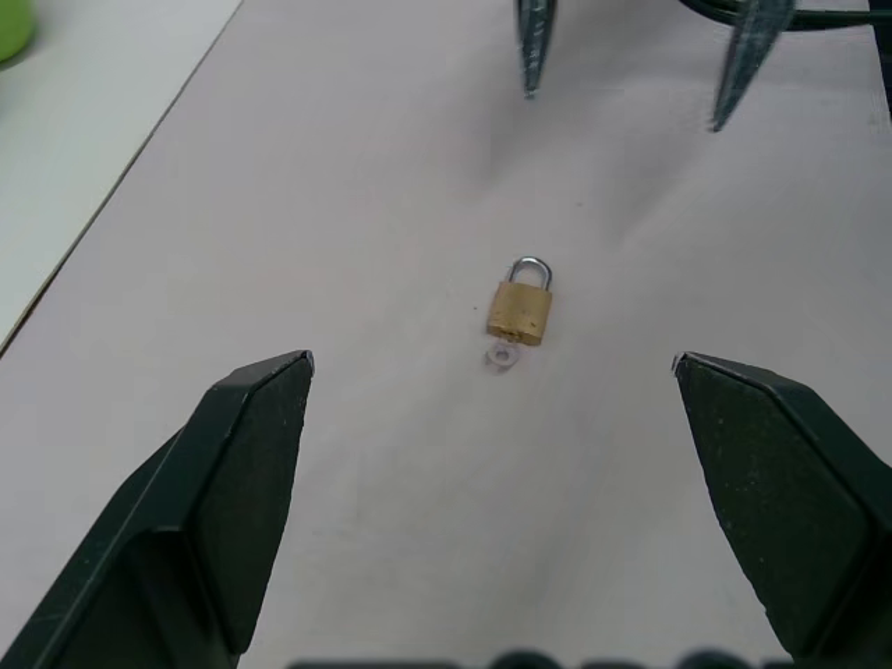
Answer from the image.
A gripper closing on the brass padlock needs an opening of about 2 cm.
